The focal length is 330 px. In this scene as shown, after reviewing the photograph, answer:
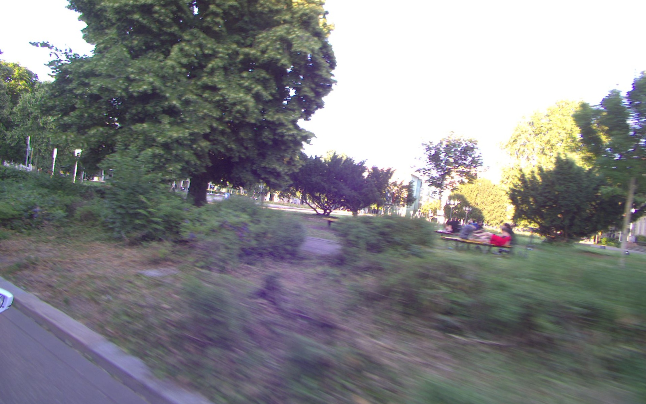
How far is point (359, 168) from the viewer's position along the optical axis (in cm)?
2455

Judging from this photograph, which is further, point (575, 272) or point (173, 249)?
point (173, 249)

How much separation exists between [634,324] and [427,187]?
2045 cm

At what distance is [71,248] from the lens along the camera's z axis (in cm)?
607

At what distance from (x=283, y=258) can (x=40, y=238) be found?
4850 millimetres

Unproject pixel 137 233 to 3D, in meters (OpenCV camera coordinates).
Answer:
(-3.70, 0.42, 6.58)

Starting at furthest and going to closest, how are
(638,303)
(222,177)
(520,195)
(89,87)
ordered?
(520,195)
(222,177)
(89,87)
(638,303)

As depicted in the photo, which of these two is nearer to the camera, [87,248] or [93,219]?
[87,248]

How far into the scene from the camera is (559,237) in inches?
844

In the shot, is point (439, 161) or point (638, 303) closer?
point (638, 303)

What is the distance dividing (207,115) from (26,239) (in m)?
5.92

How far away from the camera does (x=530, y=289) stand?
3238mm

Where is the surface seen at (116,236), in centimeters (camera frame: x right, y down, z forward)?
(-454, 54, 724)

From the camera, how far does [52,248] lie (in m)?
6.02

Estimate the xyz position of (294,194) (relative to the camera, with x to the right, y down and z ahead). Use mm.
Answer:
(-2409, -1293, 26884)

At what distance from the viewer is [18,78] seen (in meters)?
44.2

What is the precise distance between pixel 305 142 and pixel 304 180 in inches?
455

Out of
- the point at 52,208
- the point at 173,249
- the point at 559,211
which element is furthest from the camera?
the point at 559,211

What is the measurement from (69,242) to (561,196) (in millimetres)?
23608

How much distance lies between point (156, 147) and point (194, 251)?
189 inches

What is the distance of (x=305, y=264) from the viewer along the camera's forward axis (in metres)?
6.54

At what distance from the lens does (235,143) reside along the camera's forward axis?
40.2ft

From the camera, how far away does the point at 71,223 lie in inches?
319
